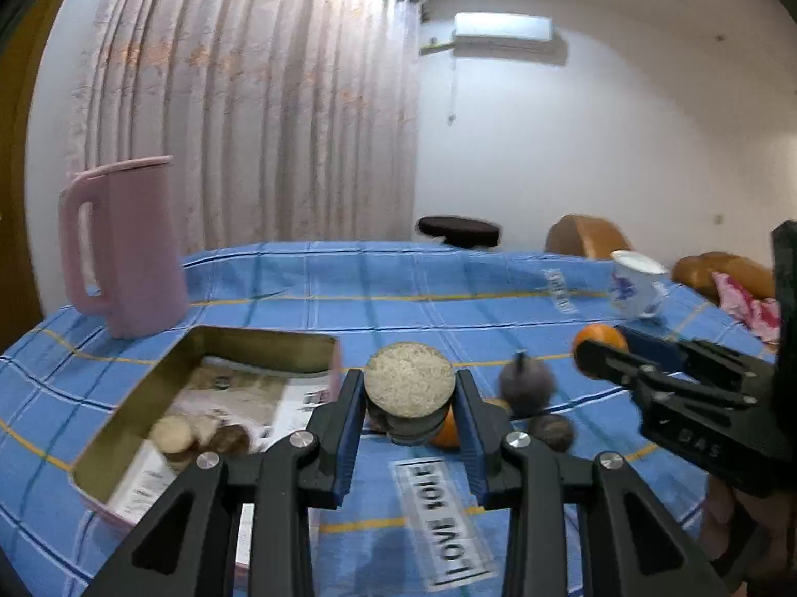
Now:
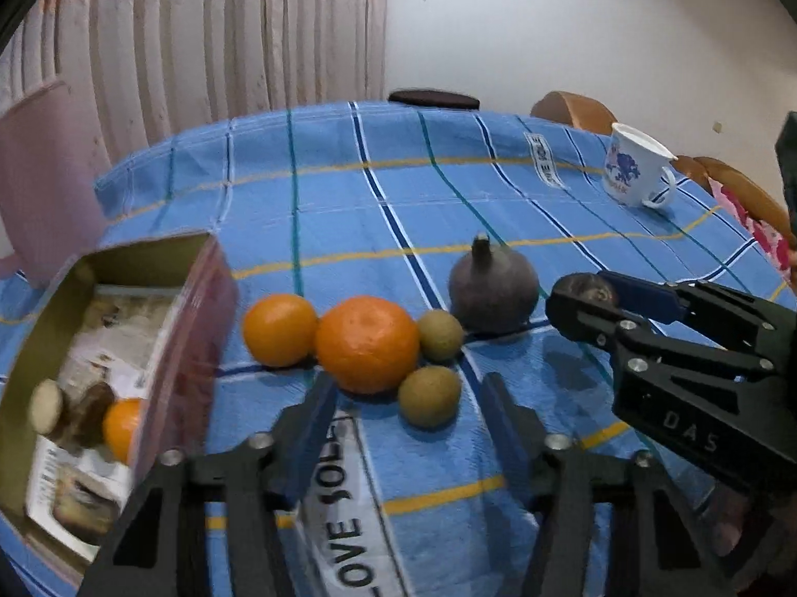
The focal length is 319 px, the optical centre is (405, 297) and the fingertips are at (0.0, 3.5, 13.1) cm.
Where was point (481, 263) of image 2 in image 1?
[521, 370]
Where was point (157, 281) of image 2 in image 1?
[268, 364]
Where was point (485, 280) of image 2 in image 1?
[524, 380]
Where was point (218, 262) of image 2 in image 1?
[342, 361]
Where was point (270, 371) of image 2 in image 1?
[377, 434]
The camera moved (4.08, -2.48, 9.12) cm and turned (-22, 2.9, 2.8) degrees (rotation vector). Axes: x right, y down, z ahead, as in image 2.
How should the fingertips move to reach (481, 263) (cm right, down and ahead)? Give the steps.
Same point in image 1: (521, 370)
Lens distortion: too large to triangulate
Estimated depth ≈ 15.4 cm
Right of the camera = (x − centre x) × depth / focal length = (481 − 405) × 15.4 / 319 = 3.7 cm
Down from the camera = (y − centre y) × depth / focal length = (263 − 297) × 15.4 / 319 = -1.6 cm
From the fingertips = (right, down, depth) − fingertips = (3.7, -1.6, 15.4) − (0.0, 3.5, 13.1) = (3.7, -5.1, 2.3) cm
Between the fingers? no
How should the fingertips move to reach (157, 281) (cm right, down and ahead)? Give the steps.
Same point in image 1: (268, 364)
Lens distortion: too large to triangulate
Estimated depth ≈ 17.7 cm
Right of the camera ≈ -17.8 cm
Down from the camera ≈ -1.1 cm
From the fingertips = (right, down, depth) − fingertips = (-17.8, -1.1, 17.7) − (0.0, 3.5, 13.1) = (-17.8, -4.6, 4.6) cm
Between the fingers? no
